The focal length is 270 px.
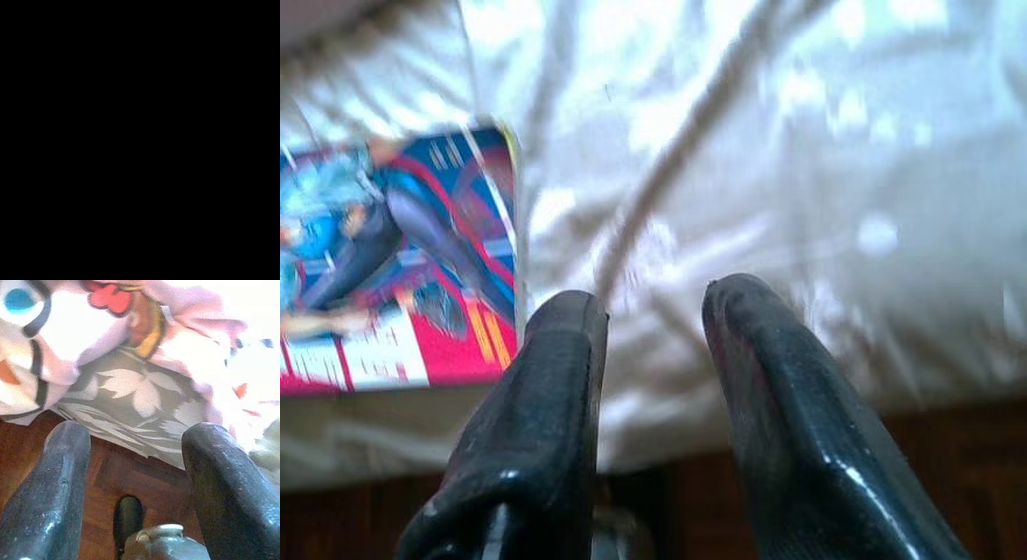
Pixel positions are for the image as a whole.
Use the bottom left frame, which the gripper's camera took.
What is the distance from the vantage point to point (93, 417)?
15.17 inches

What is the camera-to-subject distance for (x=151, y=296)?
0.222 metres

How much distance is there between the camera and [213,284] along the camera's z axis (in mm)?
224

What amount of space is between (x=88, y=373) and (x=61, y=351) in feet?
0.166

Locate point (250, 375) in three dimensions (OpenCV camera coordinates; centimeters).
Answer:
(11.0, -4.5, 27.7)

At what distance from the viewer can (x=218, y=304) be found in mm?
232

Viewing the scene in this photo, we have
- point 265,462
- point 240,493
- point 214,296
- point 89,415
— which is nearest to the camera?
point 240,493

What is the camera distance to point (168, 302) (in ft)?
0.740

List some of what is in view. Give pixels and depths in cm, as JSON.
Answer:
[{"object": "hanging blanket", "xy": [102, 323], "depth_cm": 24.5}]

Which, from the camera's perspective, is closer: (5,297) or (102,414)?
(5,297)

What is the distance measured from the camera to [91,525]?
0.665 m

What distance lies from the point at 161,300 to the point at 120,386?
4.10 inches

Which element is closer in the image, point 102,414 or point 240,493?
point 240,493

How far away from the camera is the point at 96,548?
2.172ft

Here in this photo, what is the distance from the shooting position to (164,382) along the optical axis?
27.4cm

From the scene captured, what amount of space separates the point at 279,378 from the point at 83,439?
25.6 centimetres

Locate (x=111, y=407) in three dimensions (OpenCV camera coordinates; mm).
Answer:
(-37, -15, 337)

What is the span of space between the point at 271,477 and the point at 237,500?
330 millimetres
